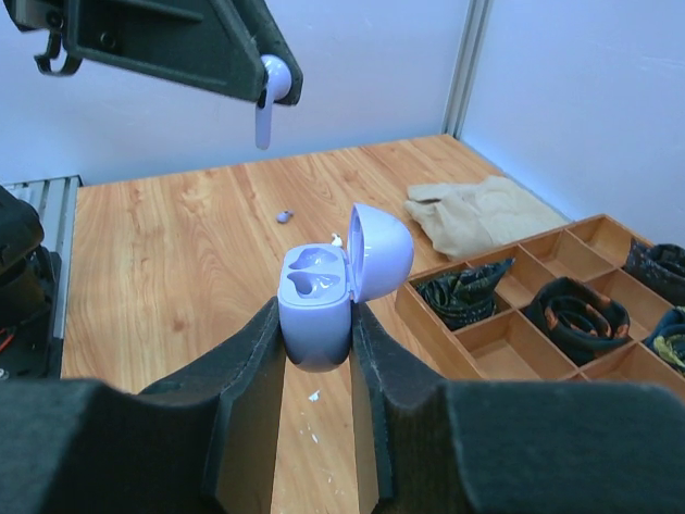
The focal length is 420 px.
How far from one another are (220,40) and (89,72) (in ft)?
1.94

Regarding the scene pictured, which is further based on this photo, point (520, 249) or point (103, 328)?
point (520, 249)

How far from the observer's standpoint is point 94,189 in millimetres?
661

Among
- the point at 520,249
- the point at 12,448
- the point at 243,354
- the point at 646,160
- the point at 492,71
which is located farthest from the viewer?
the point at 492,71

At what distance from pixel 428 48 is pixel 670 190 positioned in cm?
47.1

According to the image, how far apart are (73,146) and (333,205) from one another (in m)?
0.42

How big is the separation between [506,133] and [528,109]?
0.07 m

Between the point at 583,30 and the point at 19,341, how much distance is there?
81.7cm

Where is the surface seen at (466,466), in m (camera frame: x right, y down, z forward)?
(0.009, 0.016, 0.031)

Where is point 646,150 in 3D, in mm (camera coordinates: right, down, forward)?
(407, -143, 564)

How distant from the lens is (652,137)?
0.55m

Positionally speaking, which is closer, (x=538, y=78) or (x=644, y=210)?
(x=644, y=210)

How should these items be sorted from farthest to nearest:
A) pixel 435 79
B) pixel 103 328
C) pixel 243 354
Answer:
pixel 435 79
pixel 103 328
pixel 243 354

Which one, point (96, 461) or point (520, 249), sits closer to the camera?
point (96, 461)

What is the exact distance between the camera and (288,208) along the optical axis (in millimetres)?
652

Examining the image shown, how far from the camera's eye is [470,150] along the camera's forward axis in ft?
2.76

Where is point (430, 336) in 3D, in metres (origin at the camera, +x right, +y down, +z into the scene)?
(0.091, 0.083, 0.444)

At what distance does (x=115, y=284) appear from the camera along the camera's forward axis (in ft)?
1.66

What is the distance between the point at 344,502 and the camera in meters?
0.34

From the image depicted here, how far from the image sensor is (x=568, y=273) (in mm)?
562

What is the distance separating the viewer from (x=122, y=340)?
17.50 inches

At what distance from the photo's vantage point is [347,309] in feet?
0.38
